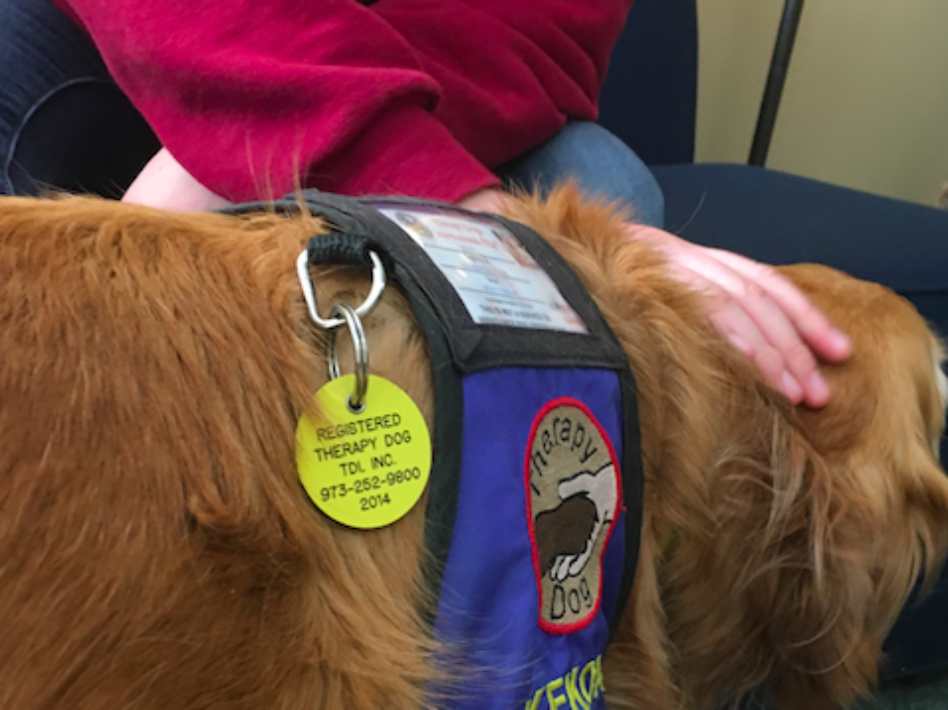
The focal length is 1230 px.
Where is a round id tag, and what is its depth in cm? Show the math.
Pixel: (363, 455)
Endpoints: (352, 375), (369, 526)
Size in the image = sqrt((369 - 352)**2 + (526 - 375)**2) = 152 px
Physical size ~ 3.7 cm
Distance = focal length * physical size / size in the image = 1230 * 3.7 / 152 = 29.9 cm
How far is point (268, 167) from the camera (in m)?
0.40
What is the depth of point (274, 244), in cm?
31.9
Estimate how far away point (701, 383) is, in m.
0.39
